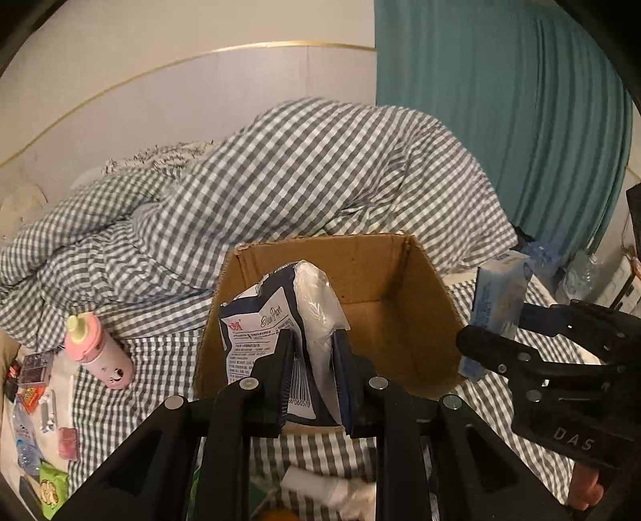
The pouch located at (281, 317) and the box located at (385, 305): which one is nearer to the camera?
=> Checking the pouch located at (281, 317) against the box located at (385, 305), the one with less depth is the pouch.
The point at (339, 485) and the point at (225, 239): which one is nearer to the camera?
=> Checking the point at (339, 485) against the point at (225, 239), the one with less depth is the point at (339, 485).
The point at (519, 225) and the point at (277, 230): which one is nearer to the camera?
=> Checking the point at (519, 225) against the point at (277, 230), the one with less depth is the point at (277, 230).
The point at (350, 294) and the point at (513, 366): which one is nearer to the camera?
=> Checking the point at (350, 294) against the point at (513, 366), the one with less depth is the point at (513, 366).
